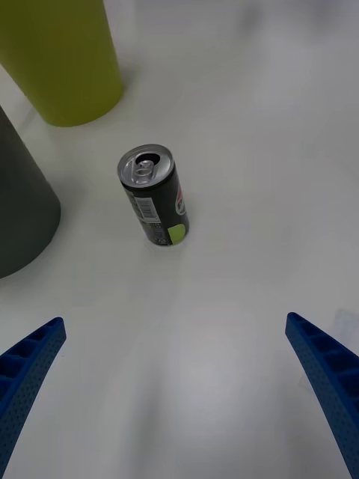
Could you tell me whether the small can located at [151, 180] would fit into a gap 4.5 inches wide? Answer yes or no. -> yes
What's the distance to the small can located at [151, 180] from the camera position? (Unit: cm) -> 25.4
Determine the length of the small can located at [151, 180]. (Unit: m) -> 0.110
